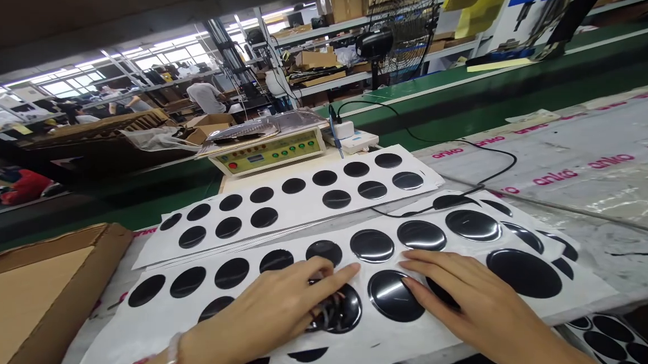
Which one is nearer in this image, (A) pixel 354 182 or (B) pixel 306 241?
(B) pixel 306 241

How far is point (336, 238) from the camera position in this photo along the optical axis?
25.6 centimetres

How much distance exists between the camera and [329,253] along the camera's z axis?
24.5 cm

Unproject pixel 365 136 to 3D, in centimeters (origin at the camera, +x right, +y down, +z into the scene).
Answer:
(10.1, -14.8, 43.5)

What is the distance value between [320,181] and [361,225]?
133 mm

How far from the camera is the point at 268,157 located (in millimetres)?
411

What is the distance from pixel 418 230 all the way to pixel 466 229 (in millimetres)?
57

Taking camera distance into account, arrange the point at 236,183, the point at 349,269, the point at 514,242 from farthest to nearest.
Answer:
the point at 236,183 → the point at 514,242 → the point at 349,269

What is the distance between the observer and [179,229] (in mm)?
318

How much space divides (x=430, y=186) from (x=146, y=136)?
940mm

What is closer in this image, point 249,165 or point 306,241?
point 306,241

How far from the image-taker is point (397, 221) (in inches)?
10.46

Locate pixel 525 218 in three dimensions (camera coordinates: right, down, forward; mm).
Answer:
(266, 63, 247)

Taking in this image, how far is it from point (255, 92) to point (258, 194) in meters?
2.039

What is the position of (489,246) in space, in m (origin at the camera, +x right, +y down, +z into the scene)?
(0.195, 0.100, 0.218)

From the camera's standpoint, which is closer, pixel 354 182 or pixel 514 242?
pixel 514 242

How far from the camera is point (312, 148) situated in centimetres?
42.3

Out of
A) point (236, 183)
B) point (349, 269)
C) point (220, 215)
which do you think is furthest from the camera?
point (236, 183)

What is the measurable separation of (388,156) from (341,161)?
95 millimetres

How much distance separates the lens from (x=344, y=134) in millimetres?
432

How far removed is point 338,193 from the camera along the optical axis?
12.57 inches

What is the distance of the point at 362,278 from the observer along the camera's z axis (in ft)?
0.698

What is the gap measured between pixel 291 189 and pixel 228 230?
0.146 meters
